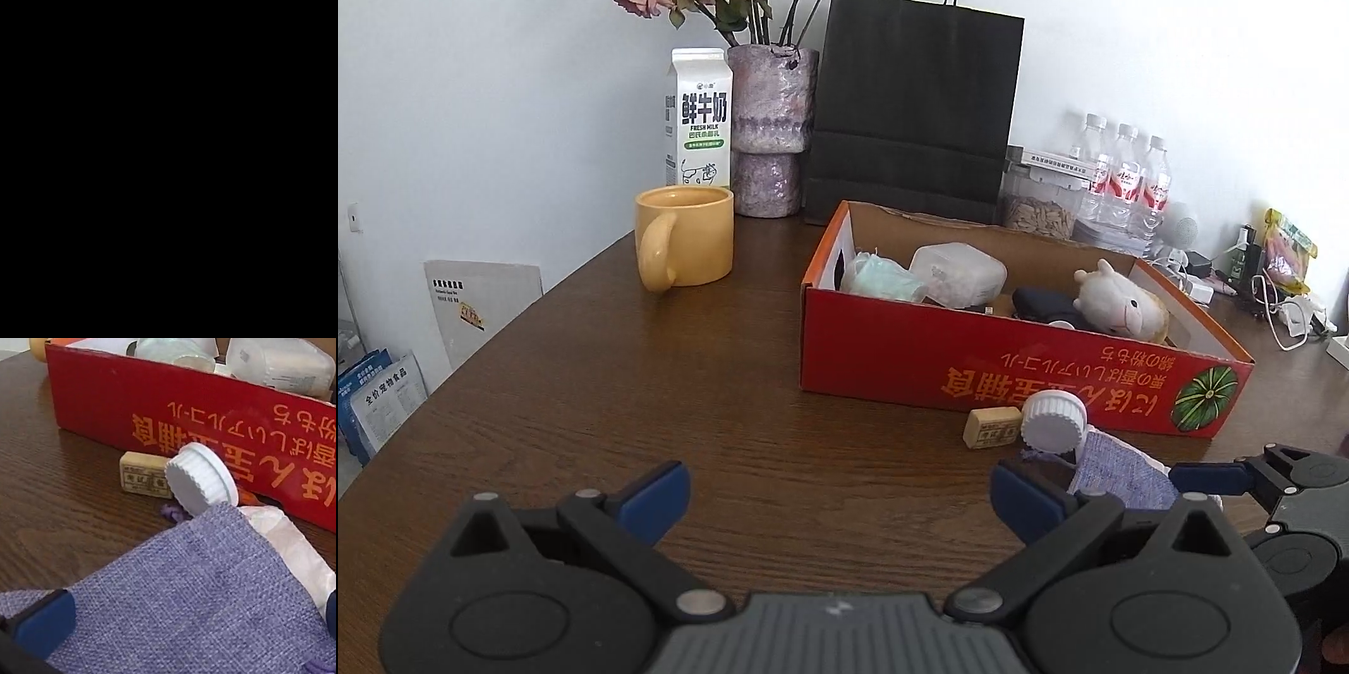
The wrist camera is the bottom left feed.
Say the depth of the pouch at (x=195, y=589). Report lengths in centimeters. About 14.8 centimeters.
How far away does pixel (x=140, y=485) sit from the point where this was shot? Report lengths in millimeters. Somewhere near 220 millimeters.
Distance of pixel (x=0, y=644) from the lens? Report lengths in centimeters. I'd estimate 7.5 centimeters.
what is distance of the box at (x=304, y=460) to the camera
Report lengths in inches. I'd estimate 7.1 inches.
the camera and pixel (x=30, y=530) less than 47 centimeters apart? Yep.
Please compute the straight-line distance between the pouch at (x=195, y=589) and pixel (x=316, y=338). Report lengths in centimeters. About 31.2 centimeters.
